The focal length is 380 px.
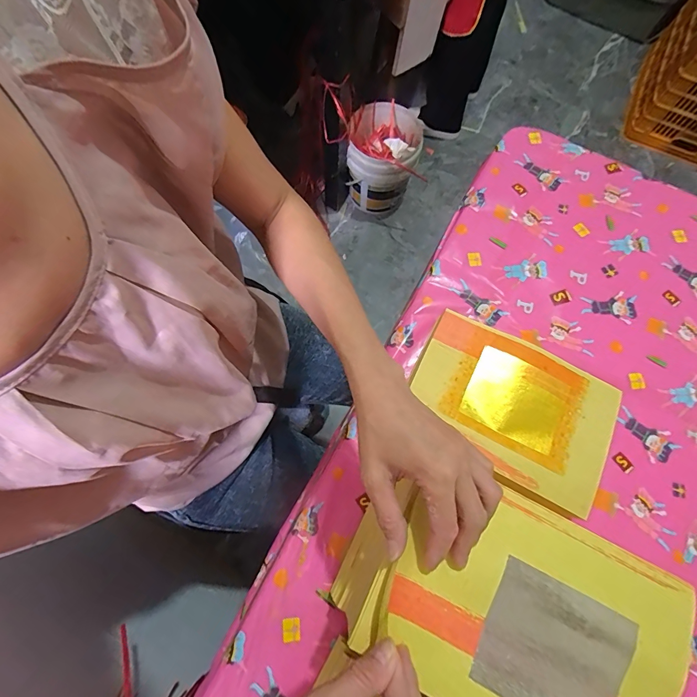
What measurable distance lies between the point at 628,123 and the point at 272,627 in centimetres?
200.5

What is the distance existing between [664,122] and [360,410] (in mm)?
1832

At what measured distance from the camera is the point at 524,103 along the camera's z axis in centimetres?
155.7

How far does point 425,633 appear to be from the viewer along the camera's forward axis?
277mm

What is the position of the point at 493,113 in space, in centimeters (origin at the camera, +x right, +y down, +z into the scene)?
(59.9, -97.0, 155.8)

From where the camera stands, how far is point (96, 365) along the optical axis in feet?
0.766

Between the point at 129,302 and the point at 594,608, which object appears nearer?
the point at 129,302

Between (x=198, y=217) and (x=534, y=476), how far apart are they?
415 millimetres

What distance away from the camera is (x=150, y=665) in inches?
23.02

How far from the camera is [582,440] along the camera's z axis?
0.427 meters

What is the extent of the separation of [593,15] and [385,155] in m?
1.334

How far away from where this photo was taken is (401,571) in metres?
0.280

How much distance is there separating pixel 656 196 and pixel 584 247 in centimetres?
14.4

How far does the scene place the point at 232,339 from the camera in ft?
1.136

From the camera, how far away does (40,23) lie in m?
0.167

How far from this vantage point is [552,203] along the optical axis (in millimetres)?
556

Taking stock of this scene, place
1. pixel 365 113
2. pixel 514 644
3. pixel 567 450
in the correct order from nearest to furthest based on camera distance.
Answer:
pixel 514 644
pixel 567 450
pixel 365 113

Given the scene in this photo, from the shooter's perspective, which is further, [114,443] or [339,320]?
[339,320]

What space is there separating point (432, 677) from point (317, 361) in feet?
1.471

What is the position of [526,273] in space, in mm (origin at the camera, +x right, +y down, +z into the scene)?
(247, -105, 524)

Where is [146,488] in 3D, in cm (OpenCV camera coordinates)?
(-19.5, 13.5, 36.4)

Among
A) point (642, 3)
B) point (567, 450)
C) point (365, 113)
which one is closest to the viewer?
point (567, 450)

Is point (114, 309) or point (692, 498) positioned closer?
point (114, 309)
